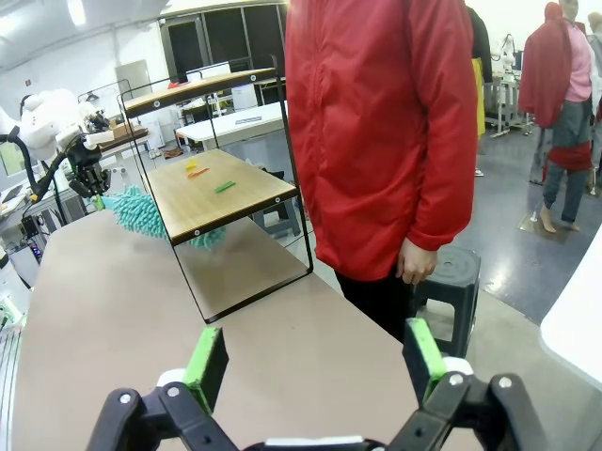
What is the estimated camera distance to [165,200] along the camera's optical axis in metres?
0.562

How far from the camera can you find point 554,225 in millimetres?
1832

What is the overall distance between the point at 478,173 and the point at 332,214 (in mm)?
2655

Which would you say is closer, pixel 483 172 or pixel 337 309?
pixel 337 309

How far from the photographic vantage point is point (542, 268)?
1546 mm

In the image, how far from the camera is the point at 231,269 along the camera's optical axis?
640 millimetres

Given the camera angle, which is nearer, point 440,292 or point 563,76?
point 440,292

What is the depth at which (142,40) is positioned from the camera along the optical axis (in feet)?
16.690

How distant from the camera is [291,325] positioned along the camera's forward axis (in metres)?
0.488

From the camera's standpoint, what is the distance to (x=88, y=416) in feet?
1.193

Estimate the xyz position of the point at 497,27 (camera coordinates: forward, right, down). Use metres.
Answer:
(3.639, 2.817, -2.975)

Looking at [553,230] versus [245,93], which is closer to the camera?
[553,230]

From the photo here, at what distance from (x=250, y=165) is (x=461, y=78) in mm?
412

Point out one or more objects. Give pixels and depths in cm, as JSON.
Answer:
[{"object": "red jacket", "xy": [376, 122], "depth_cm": 49.6}]

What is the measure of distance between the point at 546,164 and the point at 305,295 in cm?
192.6

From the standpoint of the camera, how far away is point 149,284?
633mm

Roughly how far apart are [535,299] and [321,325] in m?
1.450

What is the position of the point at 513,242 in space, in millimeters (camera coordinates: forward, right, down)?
(1782, 1287, 54)
